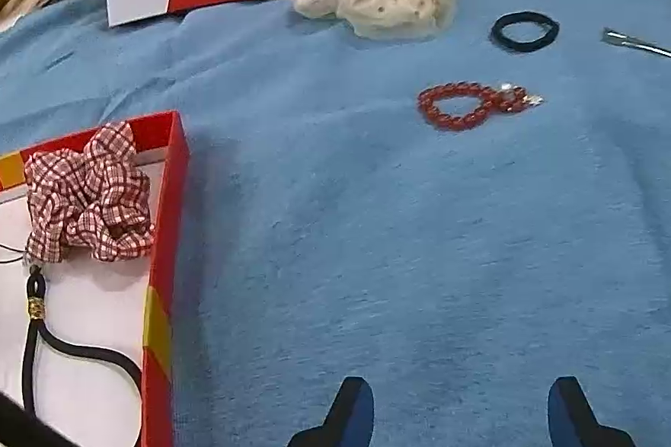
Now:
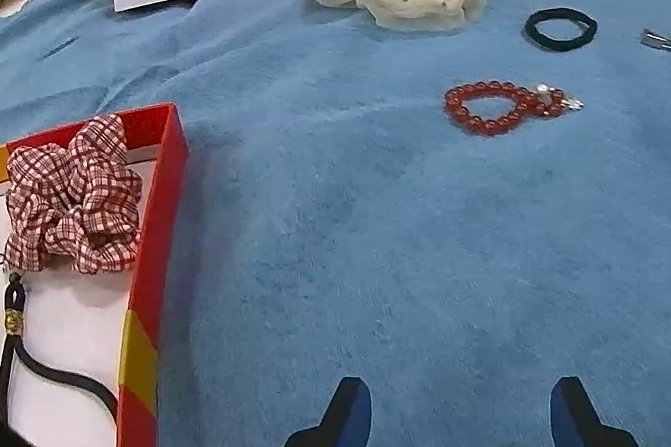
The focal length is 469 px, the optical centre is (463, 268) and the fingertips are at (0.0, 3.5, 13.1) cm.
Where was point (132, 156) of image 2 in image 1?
[141, 158]
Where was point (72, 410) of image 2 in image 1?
[97, 382]
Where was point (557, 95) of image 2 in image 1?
[520, 92]
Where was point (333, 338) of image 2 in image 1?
[328, 317]
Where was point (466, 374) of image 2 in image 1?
[448, 354]
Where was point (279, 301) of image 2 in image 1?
[279, 282]
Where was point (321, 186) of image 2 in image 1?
[311, 180]
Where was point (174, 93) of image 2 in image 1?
[173, 101]
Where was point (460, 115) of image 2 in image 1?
[431, 114]
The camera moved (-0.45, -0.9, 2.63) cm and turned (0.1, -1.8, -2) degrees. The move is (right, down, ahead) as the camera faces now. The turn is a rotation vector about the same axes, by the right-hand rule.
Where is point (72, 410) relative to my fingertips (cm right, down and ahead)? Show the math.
Match in image 1: (97, 382)
Lens distortion: too large to triangulate
Depth ~ 11.6 cm
Right of the camera ~ -13.7 cm
Down from the camera ~ 5.0 cm
Offset = (right, down, depth) - fingertips = (-13.7, 5.0, 11.6) - (0.0, 3.5, 13.1) = (-13.7, 1.5, -1.5) cm
If I closed now, would that point be between the fingertips? no
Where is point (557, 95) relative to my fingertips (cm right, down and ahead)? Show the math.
Match in image 1: (520, 92)
Lens distortion: too large to triangulate
Depth ~ 23.6 cm
Right of the camera ~ 5.1 cm
Down from the camera ~ -9.3 cm
Offset = (right, down, depth) - fingertips = (5.1, -9.3, 23.6) - (0.0, 3.5, 13.1) = (5.1, -12.8, 10.5) cm
If I closed now, would that point be between the fingertips? no
